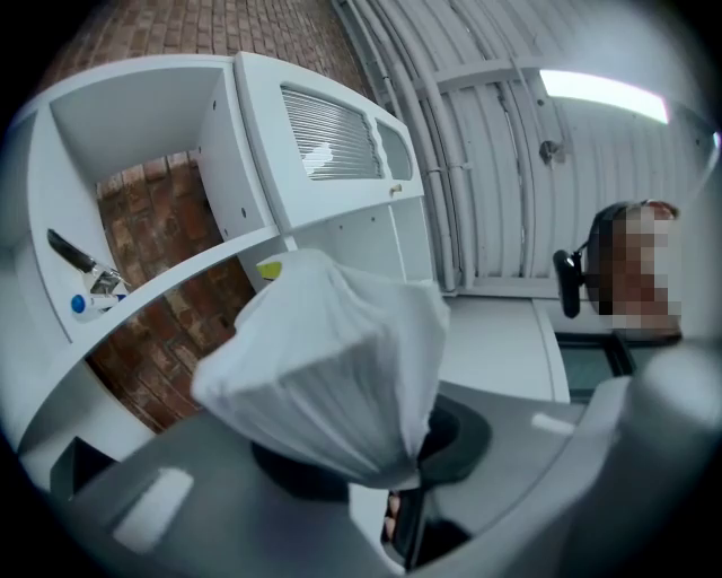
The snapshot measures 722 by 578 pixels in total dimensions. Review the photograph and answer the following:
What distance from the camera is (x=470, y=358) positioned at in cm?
84.1

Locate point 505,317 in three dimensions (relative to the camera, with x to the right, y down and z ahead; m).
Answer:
(0.973, 0.206, 0.987)

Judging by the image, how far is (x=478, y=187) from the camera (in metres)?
0.859

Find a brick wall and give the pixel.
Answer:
[148, 225]

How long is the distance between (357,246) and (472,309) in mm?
1103

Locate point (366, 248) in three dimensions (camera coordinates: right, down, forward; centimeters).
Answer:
(0.0, -10.7, 45.5)

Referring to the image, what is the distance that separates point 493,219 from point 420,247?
711 millimetres

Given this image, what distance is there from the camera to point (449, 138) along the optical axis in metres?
0.746

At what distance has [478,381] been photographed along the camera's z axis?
28.37 inches

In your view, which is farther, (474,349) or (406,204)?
(474,349)

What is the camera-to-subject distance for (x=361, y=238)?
44.1cm

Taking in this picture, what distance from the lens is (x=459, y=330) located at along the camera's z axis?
1.033m

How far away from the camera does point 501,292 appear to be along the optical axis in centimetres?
110.8

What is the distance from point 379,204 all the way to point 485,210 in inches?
38.45

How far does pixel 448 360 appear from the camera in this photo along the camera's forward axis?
878 mm

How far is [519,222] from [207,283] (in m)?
1.536
